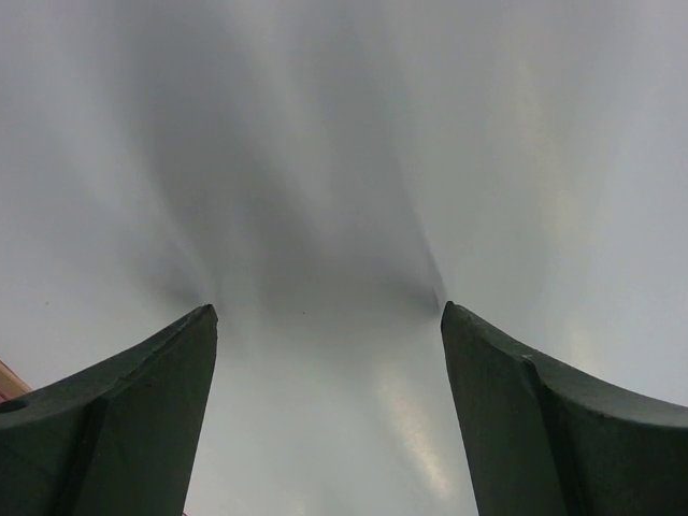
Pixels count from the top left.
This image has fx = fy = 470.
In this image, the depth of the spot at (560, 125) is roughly 0.13 m.
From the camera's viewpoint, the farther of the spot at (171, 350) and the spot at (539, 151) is the spot at (539, 151).
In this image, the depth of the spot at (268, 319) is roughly 0.16 m.
